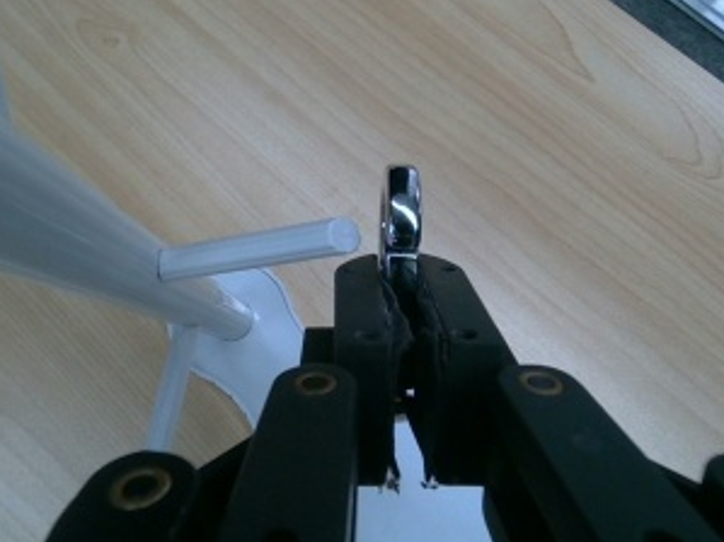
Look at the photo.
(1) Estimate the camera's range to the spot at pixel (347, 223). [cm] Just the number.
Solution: 9.9
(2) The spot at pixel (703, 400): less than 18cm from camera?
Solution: No
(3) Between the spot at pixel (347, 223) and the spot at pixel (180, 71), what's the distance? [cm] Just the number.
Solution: 23.0
